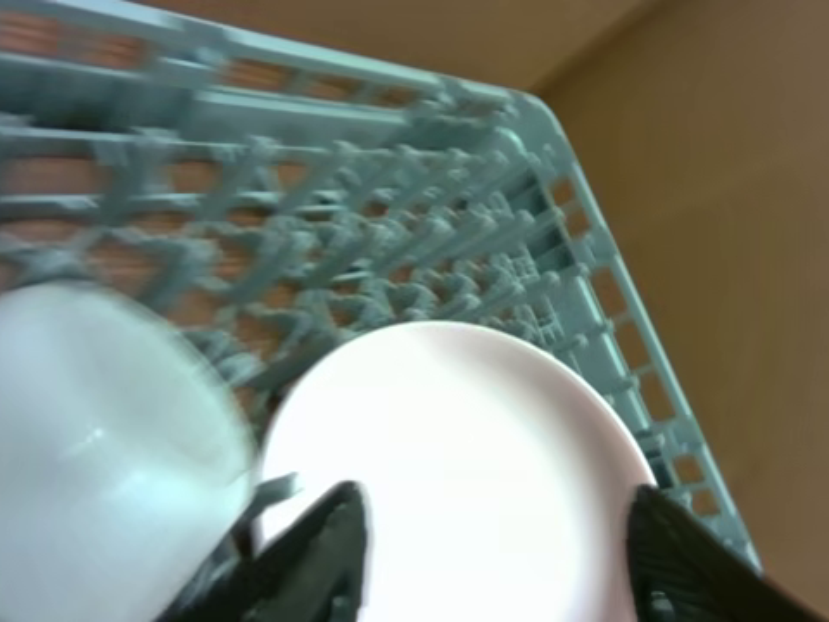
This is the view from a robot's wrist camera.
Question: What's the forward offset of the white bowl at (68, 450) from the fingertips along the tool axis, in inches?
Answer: About 1.6 in.

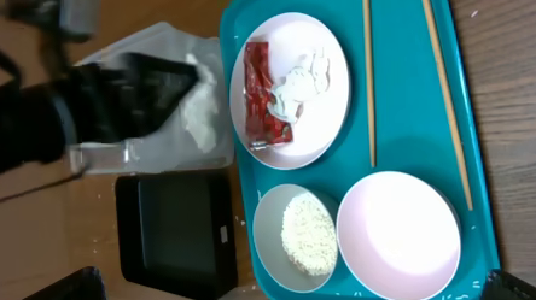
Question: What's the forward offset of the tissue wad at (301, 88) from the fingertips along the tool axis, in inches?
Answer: About 15.2 in.

